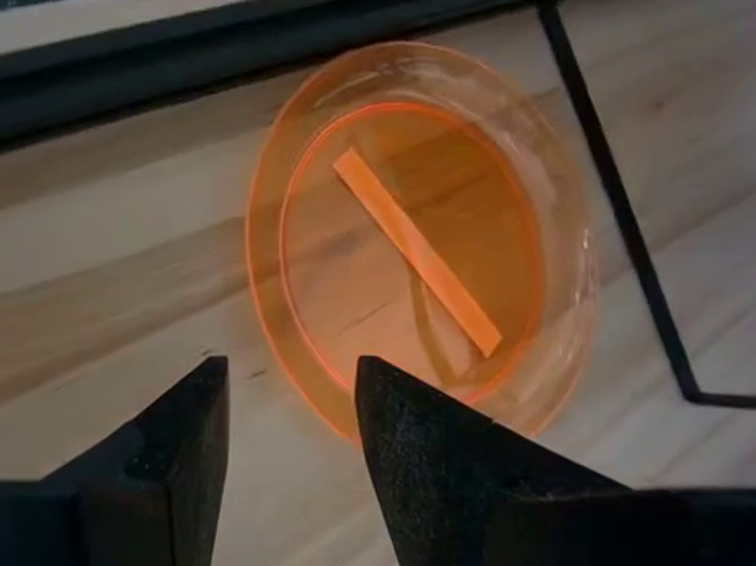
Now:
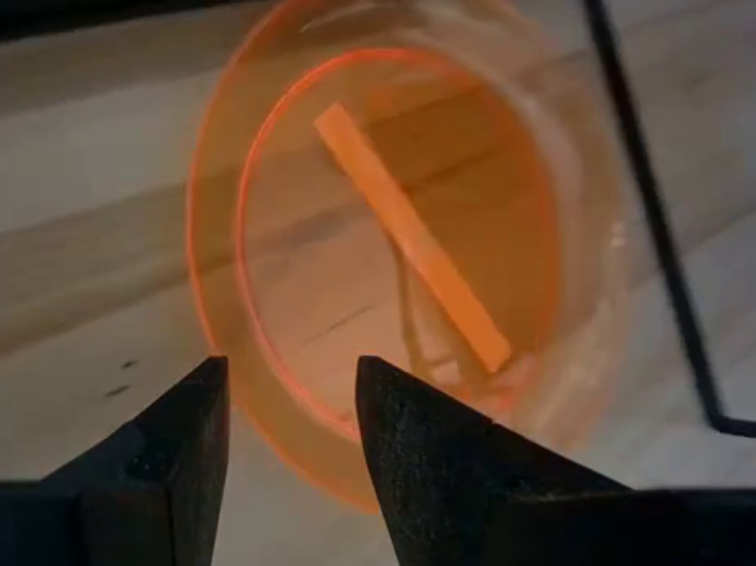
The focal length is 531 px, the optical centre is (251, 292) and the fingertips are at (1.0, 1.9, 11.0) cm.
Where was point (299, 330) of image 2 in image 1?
[332, 325]
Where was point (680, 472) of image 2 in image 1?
[655, 442]
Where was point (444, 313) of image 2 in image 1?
[445, 309]
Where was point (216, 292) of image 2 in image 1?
[268, 296]
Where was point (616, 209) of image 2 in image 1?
[585, 222]
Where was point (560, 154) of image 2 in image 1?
[535, 177]
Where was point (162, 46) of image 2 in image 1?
[225, 113]
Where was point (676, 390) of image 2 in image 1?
[652, 369]
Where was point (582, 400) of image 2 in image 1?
[563, 376]
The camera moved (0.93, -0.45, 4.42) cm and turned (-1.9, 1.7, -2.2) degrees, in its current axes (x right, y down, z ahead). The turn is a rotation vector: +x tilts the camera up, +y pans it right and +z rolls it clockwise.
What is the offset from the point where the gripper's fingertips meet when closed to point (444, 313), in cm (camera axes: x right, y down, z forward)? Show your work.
Match in image 1: (445, 309)
Lens distortion: small
Corrected for the turn = (445, 309) rotated by (1.9, -1.7, 2.2) degrees = (427, 298)
Shift in x = 427 - 444 = -17 px
Pixels from centre = 427 - 251 = 176 px
Depth = (focal length * move right - pixels from centre * move ahead) / shift = (531 * 0.93 - 176 * 4.42) / (-17) = (493.83 - 777.92) / (-17) = -284.09 / (-17) = 16.7 cm
Right of the camera = (x - centre x) * depth / focal length = (444 - 251) * 16.7 / 531 = 6.1 cm
Down from the camera = (y - centre y) * depth / focal length = (313 - 292) * 16.7 / 531 = 0.7 cm
Offset = (right, down, depth) - fingertips = (6.1, 0.7, 16.7) - (1.0, 1.9, 11.0) = (5.1, -1.2, 5.7) cm
Between the fingers? no
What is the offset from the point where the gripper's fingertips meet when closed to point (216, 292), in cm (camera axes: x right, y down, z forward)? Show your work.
Match in image 1: (268, 296)
Lens distortion: small
Corrected for the turn = (268, 296) rotated by (1.9, -1.7, 2.2) degrees = (252, 279)
Shift in x = 252 - 216 = 36 px
Pixels from centre = 252 - 251 = 1 px
Depth = (focal length * move right - pixels from centre * move ahead) / shift = (531 * 0.93 - 1 * 4.42) / 36 = (493.83 - 4.42) / 36 = 489.41 / 36 = 13.6 cm
Right of the camera = (x - centre x) * depth / focal length = (216 - 251) * 13.6 / 531 = -0.9 cm
Down from the camera = (y - centre y) * depth / focal length = (292 - 292) * 13.6 / 531 = 0.0 cm
Offset = (right, down, depth) - fingertips = (-0.9, 0.0, 13.6) - (1.0, 1.9, 11.0) = (-1.9, -1.9, 2.6) cm
Between the fingers? no
